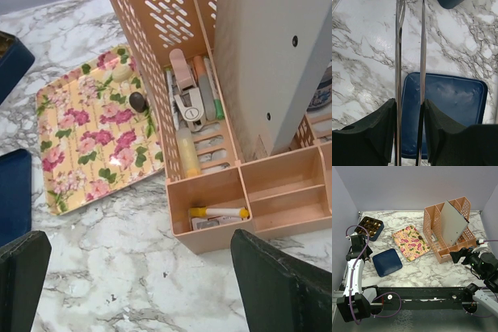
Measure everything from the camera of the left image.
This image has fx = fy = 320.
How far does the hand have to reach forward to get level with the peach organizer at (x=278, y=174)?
about 0.170 m
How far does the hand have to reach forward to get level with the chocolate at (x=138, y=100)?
about 0.373 m
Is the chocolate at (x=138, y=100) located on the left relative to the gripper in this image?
yes
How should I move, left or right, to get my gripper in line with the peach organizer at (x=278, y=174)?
right
